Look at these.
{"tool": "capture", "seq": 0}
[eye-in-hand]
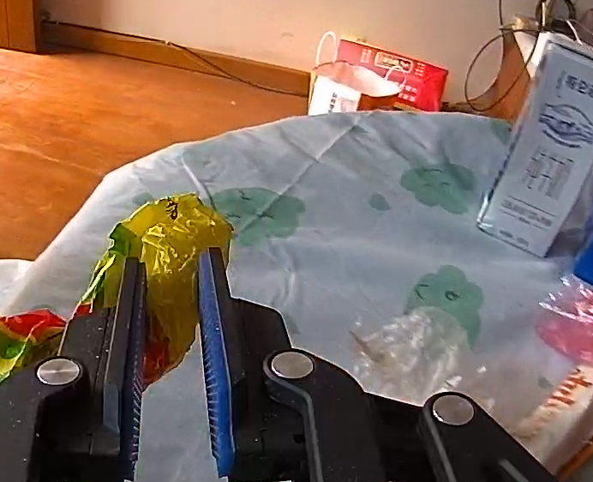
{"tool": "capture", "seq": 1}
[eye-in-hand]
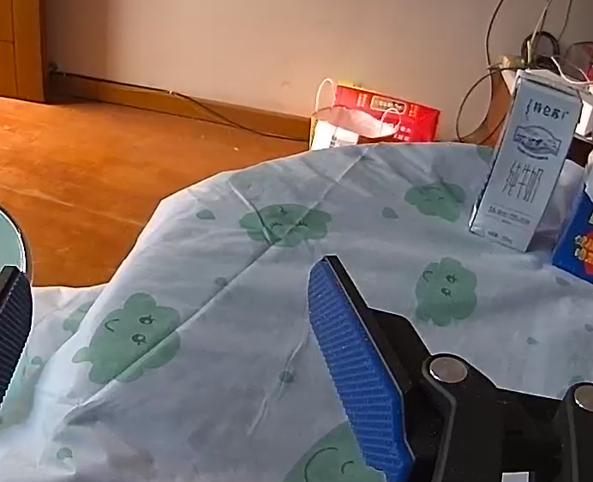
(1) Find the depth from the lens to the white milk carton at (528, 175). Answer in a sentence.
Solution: The image puts the white milk carton at (528, 175) at a depth of 15.2 inches.
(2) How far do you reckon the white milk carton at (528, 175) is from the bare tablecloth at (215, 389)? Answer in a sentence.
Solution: A straight line from the white milk carton at (528, 175) to the bare tablecloth at (215, 389) would be 11.1 inches long.
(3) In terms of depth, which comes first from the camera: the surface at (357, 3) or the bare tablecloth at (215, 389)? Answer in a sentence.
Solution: Between the surface at (357, 3) and the bare tablecloth at (215, 389), the one closer to the camera is the bare tablecloth at (215, 389).
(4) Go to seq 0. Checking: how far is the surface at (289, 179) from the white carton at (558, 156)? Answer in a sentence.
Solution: Measured point to point, the surface at (289, 179) and the white carton at (558, 156) are 6.8 inches apart.
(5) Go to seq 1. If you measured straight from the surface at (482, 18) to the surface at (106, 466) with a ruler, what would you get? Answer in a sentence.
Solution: Between the surface at (482, 18) and the surface at (106, 466), the distance is 67.8 inches.
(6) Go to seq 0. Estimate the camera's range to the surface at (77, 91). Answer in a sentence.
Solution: Measured from the camera, the surface at (77, 91) is 59.6 inches away.
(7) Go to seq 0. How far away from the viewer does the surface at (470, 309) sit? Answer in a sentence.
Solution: The range from the camera to the surface at (470, 309) is 11.2 inches.
